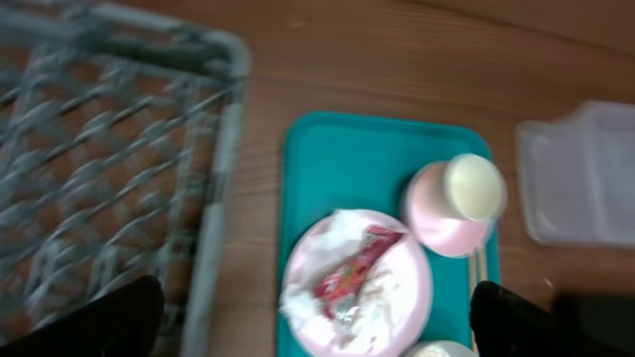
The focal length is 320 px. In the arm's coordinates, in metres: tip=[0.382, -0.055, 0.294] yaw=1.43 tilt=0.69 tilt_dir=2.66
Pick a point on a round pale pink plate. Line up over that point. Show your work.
Round pale pink plate: at (404, 259)
Going straight down, the gripper lands at: (248, 253)
Error right in the image ≈ 0.195 m
Error up in the image ≈ -0.008 m
Image right, in the arm's axes = (cos(yaw), sin(yaw)) = (cos(1.43), sin(1.43)) = (0.140, 0.990)
Image up, in the arm's axes = (-sin(yaw), cos(yaw)) = (-0.990, 0.140)
Move = error right × image right + error up × image up = 0.195 × (0.140, 0.990) + (-0.008) × (-0.990, 0.140) = (0.035, 0.192) m
New position = tip + move = (0.382, -0.055) + (0.035, 0.192) = (0.417, 0.137) m
Length of the move = √(0.035² + 0.192²) = 0.195 m
Lined up to begin with (within 0.02 m)? 0.195 ≥ 0.02, so no
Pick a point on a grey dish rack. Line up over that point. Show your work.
Grey dish rack: at (122, 77)
Going straight down, the gripper lands at: (248, 253)
Error right in the image ≈ -0.150 m
Error up in the image ≈ 0.193 m
Image right, in the arm's axes = (cos(yaw), sin(yaw)) = (cos(1.43), sin(1.43)) = (0.140, 0.990)
Image up, in the arm's axes = (-sin(yaw), cos(yaw)) = (-0.990, 0.140)
Move = error right × image right + error up × image up = -0.150 × (0.140, 0.990) + 0.193 × (-0.990, 0.140) = (-0.212, -0.121) m
New position = tip + move = (0.382, -0.055) + (-0.212, -0.121) = (0.170, -0.176) m
Length of the move = √((-0.212)² + (-0.121)²) = 0.244 m
Lined up to begin with (within 0.02 m)? 0.244 ≥ 0.02, so no
